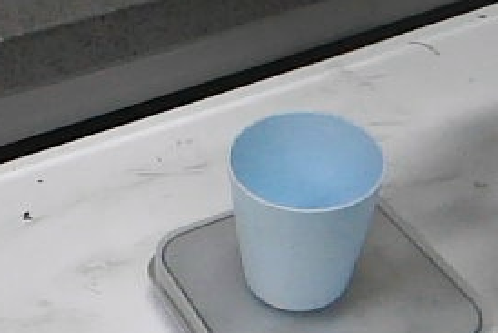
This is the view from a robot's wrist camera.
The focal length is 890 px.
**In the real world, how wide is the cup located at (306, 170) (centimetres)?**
Width-wise, the cup located at (306, 170) comes in at 6.4 cm.

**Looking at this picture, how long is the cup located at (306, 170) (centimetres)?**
Taking its longest dimension, the cup located at (306, 170) measures about 9.9 cm.

